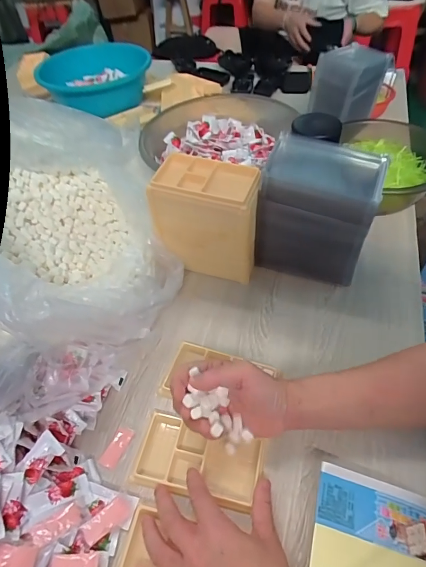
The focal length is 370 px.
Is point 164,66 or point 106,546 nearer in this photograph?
point 106,546

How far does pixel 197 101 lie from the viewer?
77.8cm

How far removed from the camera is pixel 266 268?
22.61 inches

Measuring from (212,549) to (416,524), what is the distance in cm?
18.9

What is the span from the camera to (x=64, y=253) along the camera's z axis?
0.565 meters

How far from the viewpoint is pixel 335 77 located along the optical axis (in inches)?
25.64

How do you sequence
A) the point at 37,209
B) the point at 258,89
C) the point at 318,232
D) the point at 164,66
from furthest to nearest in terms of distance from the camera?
the point at 164,66, the point at 258,89, the point at 37,209, the point at 318,232

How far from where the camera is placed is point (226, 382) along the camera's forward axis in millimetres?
343

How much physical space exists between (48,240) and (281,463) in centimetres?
47.3

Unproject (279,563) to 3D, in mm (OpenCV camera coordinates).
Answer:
(53, 226, 297)

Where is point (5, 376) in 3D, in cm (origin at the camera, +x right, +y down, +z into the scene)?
(-20.2, 9.1, 35.7)

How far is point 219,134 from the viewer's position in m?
0.736

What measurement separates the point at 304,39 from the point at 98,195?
114.5 cm

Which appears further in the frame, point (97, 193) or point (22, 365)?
point (97, 193)

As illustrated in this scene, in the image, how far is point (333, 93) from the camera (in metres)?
0.675

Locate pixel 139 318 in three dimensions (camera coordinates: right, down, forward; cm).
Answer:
(-9.2, 4.4, 45.9)

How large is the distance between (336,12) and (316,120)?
1501mm

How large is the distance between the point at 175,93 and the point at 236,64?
320 millimetres

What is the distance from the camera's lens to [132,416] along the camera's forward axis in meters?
0.439

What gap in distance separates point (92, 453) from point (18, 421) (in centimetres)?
8.7

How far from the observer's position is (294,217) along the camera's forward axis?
0.476 m

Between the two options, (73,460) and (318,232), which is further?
(318,232)

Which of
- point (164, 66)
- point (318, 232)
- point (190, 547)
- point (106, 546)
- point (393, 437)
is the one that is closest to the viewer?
point (190, 547)
